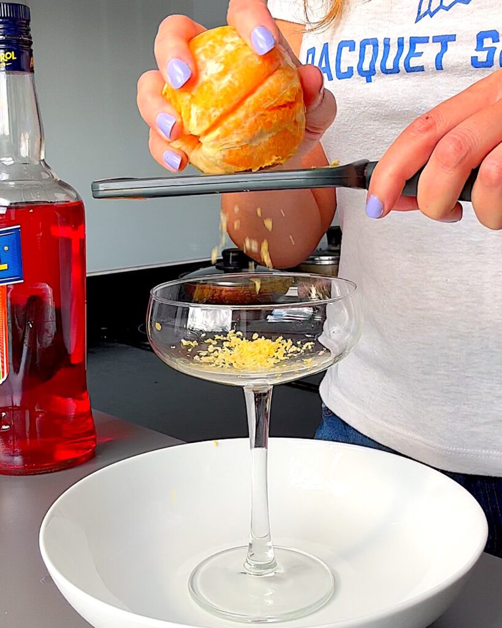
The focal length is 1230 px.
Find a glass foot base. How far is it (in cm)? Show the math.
Position in the image: (261, 591)
Opposite edges: (188, 587), (334, 584)
Size in pixels = sqrt((334 - 188)**2 + (587 - 584)**2) = 146 px
Real size ~ 6.7 cm
Distance from the camera = focal length * real size / size in pixels = 1230 * 6.7 / 146 = 56.4 cm
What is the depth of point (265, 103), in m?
0.625
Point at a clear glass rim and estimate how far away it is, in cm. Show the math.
Position in the image: (255, 305)
Opposite edges: (150, 294), (357, 288)
Size in pixels = sqrt((357 - 150)**2 + (294 - 288)**2) = 207 px
Real size ~ 10.4 cm
Distance from the camera = focal length * real size / size in pixels = 1230 * 10.4 / 207 = 61.8 cm
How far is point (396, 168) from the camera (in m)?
0.560
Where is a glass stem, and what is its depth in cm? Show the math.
Position in the image: (259, 484)
Opposite edges: (259, 388), (261, 574)
Size in pixels = sqrt((261 - 259)**2 + (574 - 388)**2) = 186 px
Real size ~ 8.9 cm
Distance from the camera = focal length * real size / size in pixels = 1230 * 8.9 / 186 = 58.9 cm
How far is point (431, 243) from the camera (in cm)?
74.1
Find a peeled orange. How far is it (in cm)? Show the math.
Position in the image: (238, 105)
Opposite edges: (219, 27), (254, 169)
Size in pixels = sqrt((254 - 219)**2 + (169 - 27)**2) = 146 px
Real size ~ 7.4 cm
Distance from the camera = focal length * real size / size in pixels = 1230 * 7.4 / 146 = 62.3 cm
